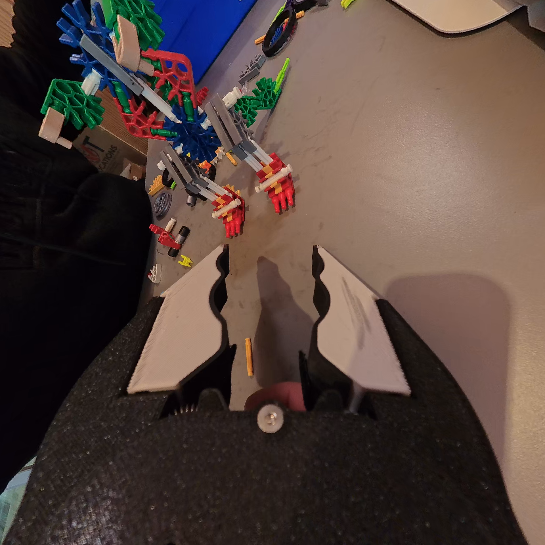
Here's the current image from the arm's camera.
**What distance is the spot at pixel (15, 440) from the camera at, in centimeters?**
Approx. 19.7 centimeters.

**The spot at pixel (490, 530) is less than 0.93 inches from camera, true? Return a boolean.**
False

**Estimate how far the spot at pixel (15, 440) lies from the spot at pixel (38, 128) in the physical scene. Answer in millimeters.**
Approx. 333 millimeters.

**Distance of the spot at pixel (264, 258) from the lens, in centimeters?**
Approx. 18.4 centimeters.

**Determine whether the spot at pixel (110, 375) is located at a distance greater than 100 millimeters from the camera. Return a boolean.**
False

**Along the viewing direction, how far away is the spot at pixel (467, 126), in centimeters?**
Approx. 11.9 centimeters.

